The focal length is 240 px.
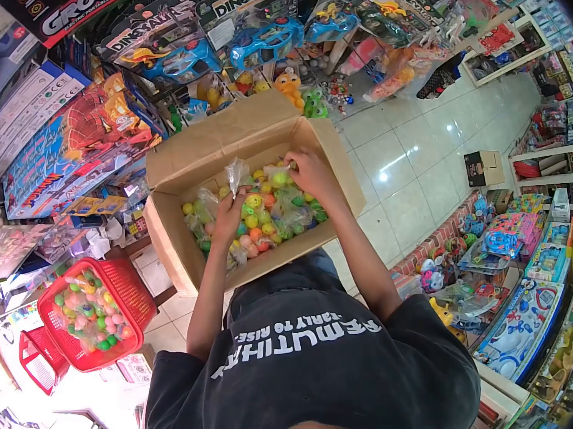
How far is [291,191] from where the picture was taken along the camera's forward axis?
2.210 feet

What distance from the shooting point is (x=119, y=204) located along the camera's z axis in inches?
28.93

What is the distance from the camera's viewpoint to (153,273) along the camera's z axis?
4.415ft

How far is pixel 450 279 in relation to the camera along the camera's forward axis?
1.585 metres

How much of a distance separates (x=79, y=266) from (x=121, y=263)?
0.153 metres

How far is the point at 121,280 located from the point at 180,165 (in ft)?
1.242

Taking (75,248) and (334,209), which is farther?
(75,248)

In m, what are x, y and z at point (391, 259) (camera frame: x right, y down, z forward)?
(0.754, 0.317, 1.551)

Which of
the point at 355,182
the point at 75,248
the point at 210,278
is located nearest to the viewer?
the point at 210,278

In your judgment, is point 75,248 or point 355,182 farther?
point 75,248

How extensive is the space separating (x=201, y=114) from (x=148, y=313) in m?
0.652

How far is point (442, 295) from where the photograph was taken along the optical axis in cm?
99.5

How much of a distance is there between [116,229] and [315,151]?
4.047 ft

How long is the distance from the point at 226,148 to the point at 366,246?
358 mm

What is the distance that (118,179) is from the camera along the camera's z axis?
659 millimetres

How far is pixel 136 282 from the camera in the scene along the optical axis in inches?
24.33

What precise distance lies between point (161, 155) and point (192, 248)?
25.9 centimetres

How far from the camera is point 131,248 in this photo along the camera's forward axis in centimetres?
72.6

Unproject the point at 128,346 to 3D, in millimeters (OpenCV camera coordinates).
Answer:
(-494, 426, 540)

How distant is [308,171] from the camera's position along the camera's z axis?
0.473 m

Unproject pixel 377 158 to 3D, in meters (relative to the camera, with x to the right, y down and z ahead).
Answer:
(0.633, -0.387, 1.514)

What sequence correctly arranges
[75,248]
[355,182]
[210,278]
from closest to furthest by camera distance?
[210,278] < [355,182] < [75,248]
